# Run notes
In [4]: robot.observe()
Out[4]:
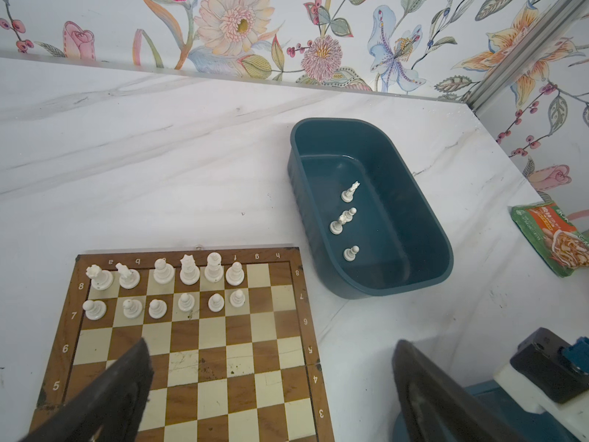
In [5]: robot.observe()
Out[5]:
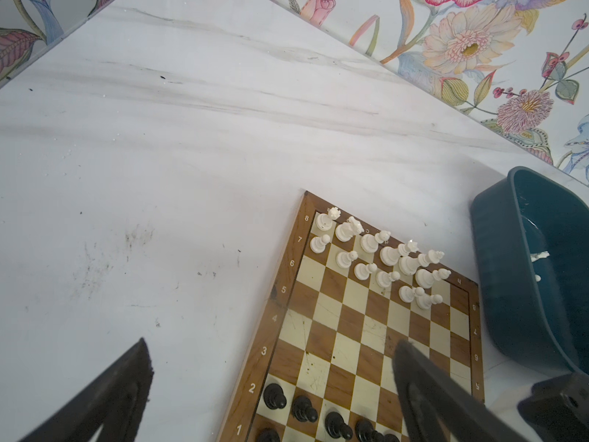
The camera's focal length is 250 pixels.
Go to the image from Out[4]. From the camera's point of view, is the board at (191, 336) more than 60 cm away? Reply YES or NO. NO
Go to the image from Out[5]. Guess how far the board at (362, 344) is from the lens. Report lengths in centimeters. around 24.0 cm
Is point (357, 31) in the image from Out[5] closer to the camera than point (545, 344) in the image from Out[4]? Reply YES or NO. NO
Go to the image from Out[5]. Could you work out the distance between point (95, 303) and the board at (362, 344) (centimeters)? around 23.2 cm
